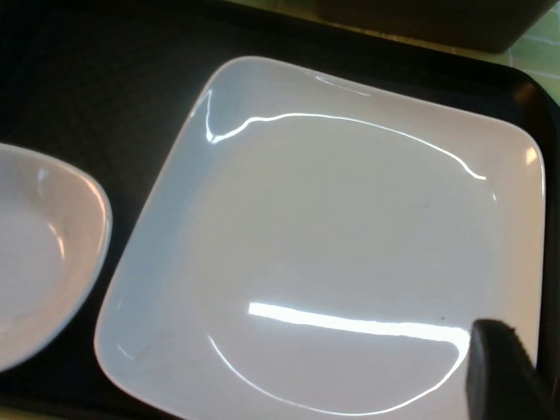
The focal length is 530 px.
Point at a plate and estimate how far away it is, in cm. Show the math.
Location: (338, 234)
Edges: (141, 215), (538, 321)
Size in pixels = sqrt((538 - 141)^2 + (321 - 215)^2) = 411 px
Physical size ≈ 24.7 cm
Depth = focal length * physical size / size in pixels = 530 * 24.7 / 411 = 31.9 cm
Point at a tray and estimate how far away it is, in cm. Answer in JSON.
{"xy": [92, 76], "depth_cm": 37.0}
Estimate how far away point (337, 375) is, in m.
0.30
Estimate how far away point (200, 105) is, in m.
0.35
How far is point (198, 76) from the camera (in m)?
0.38
